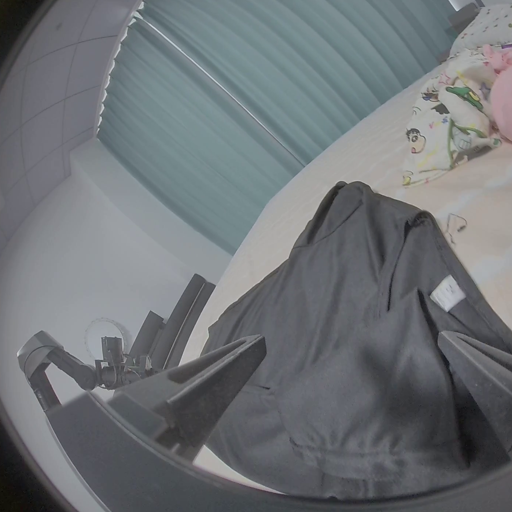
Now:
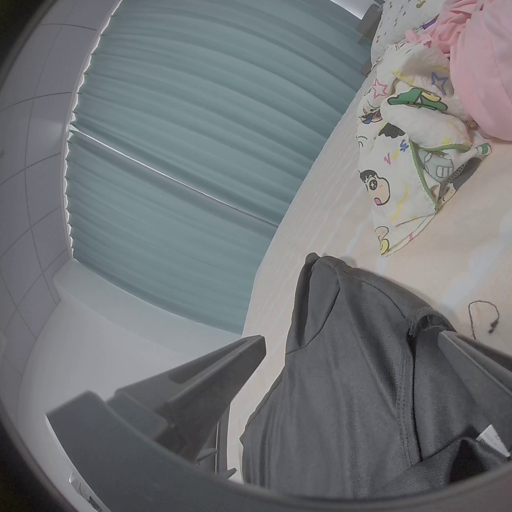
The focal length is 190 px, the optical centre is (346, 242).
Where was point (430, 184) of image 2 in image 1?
[452, 148]
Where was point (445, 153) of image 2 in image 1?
[469, 132]
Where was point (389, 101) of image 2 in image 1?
[447, 88]
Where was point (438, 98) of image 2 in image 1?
[479, 99]
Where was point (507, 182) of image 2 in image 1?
[500, 163]
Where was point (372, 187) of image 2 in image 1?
[413, 140]
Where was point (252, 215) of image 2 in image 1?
[284, 148]
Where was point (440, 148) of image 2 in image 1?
[466, 128]
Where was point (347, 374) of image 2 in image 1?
[347, 258]
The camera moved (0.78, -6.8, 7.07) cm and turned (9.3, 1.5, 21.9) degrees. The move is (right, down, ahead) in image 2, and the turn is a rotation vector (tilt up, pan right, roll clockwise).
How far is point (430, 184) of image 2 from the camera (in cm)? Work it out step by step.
In image 1: (452, 148)
Lens distortion: too large to triangulate
Depth by eye ~ 14.0 cm
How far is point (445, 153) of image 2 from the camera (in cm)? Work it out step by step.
In image 1: (469, 132)
Lens distortion: too large to triangulate
Depth by eye ~ 12.6 cm
